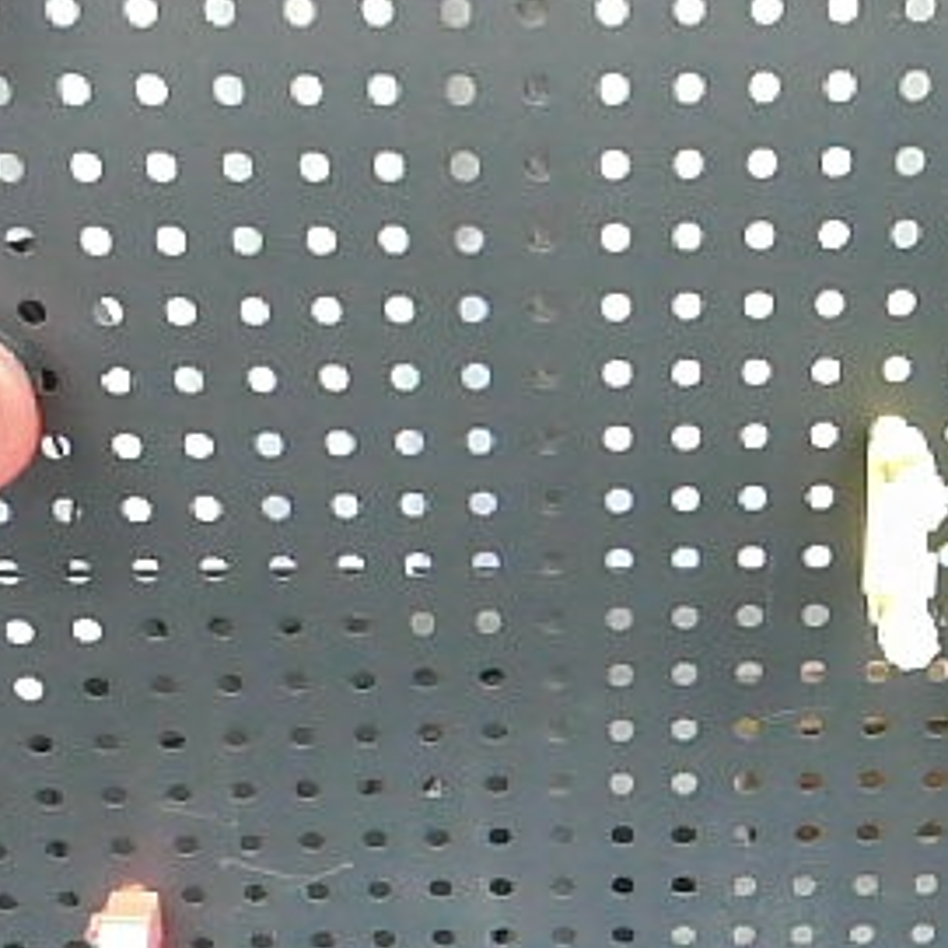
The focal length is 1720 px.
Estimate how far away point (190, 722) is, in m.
0.421
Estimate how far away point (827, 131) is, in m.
0.364
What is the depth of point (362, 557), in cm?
40.4
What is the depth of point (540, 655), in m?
0.420
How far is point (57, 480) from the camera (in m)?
0.393
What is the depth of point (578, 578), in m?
0.411
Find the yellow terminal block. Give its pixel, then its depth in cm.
(900, 568), 36.7 cm
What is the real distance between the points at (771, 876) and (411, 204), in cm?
19.4
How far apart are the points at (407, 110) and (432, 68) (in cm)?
1.0
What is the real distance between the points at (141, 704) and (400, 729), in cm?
6.3
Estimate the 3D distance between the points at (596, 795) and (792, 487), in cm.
9.6
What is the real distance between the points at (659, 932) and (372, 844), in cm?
7.9
